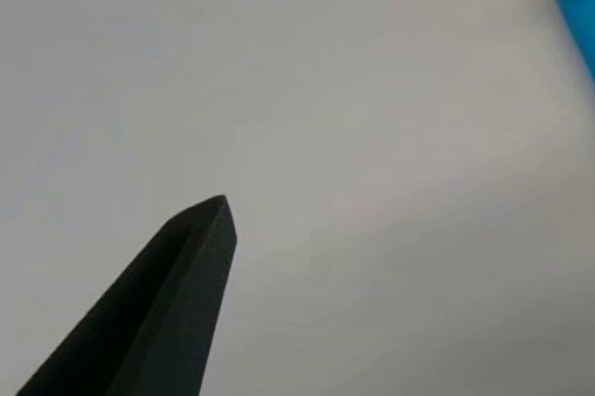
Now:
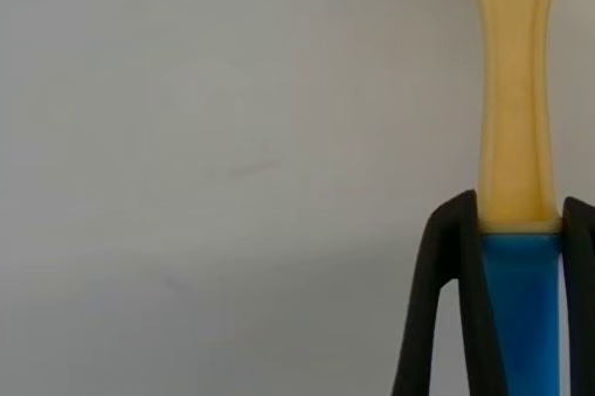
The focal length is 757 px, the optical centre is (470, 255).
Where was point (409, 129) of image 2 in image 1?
out of view
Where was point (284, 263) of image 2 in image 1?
out of view
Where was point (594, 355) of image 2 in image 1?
on the gripper
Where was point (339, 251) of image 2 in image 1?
out of view
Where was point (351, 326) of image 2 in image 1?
out of view
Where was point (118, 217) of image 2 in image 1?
out of view
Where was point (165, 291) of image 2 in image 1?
out of view
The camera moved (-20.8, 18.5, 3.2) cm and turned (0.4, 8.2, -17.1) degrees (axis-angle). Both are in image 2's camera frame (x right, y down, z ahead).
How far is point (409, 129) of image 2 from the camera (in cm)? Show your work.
Same point in image 1: out of view, so can't triangulate
Depth: about 18.4 cm
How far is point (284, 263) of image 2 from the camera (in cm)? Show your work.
Same point in image 1: out of view, so can't triangulate
Depth: about 18.6 cm
